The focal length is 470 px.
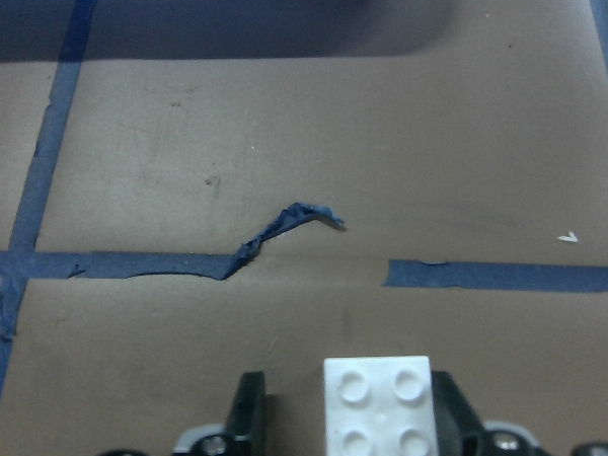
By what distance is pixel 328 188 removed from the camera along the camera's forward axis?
0.185m

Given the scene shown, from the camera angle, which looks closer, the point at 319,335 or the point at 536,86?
the point at 319,335

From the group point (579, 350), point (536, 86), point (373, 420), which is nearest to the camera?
point (373, 420)

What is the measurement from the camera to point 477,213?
0.180m

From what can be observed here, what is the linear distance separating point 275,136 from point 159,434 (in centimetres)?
11.7

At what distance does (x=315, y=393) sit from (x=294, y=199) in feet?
0.235

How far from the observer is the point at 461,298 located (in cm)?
16.9

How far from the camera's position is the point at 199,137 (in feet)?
0.633

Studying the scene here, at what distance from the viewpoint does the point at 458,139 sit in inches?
7.56

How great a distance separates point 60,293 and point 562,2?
251mm

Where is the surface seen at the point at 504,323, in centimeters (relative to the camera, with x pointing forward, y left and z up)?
(16.5, -7.1, -3.4)

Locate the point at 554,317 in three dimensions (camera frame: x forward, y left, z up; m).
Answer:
(0.166, -0.089, -0.032)

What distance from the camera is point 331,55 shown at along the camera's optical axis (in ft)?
0.678

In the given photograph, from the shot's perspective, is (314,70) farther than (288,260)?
Yes

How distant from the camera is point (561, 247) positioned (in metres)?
0.175

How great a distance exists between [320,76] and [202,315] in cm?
11.1

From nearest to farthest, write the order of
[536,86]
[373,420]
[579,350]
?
1. [373,420]
2. [579,350]
3. [536,86]

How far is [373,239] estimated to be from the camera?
0.581 feet

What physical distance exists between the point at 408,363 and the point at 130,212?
4.56 inches

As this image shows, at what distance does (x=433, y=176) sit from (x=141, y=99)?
12.5 centimetres

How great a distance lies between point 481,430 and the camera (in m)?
0.116

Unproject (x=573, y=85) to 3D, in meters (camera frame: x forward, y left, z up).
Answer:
(0.201, -0.116, 0.062)
